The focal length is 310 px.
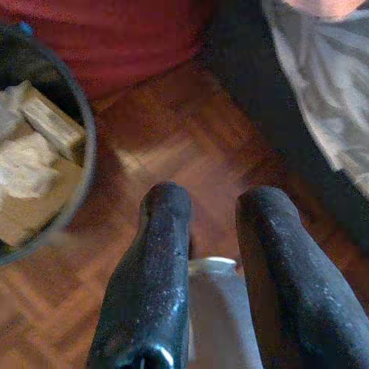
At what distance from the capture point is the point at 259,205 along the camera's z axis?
0.283 feet

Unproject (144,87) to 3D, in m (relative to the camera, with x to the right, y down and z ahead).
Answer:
(-0.092, -0.219, 0.705)

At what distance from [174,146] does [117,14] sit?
308 millimetres

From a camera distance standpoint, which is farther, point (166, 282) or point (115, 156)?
point (115, 156)

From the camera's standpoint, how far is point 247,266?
8.8 cm

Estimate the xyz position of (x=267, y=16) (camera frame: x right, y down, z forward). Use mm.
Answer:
(105, -211, 385)

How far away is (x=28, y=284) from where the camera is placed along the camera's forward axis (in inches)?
25.64

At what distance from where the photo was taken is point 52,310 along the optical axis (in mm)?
648

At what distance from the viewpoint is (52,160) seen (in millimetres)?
518

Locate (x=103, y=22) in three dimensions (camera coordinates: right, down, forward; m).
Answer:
(-0.118, -0.235, 0.448)

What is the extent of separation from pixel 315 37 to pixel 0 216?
517mm

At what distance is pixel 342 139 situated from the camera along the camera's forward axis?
43.5 cm

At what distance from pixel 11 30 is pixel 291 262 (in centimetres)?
47.7

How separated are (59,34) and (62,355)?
608mm

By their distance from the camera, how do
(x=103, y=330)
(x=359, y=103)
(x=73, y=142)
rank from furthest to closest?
(x=73, y=142), (x=359, y=103), (x=103, y=330)

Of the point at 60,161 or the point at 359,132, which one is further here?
the point at 60,161

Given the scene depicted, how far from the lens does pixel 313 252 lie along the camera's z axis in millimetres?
65

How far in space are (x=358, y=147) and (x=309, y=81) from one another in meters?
0.12

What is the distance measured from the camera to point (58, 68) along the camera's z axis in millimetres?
441

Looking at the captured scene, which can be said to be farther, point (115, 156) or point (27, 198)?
point (115, 156)

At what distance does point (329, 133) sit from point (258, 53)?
0.15m

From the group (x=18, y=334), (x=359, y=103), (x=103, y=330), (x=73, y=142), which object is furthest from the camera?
(x=18, y=334)

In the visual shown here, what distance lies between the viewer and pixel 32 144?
516mm
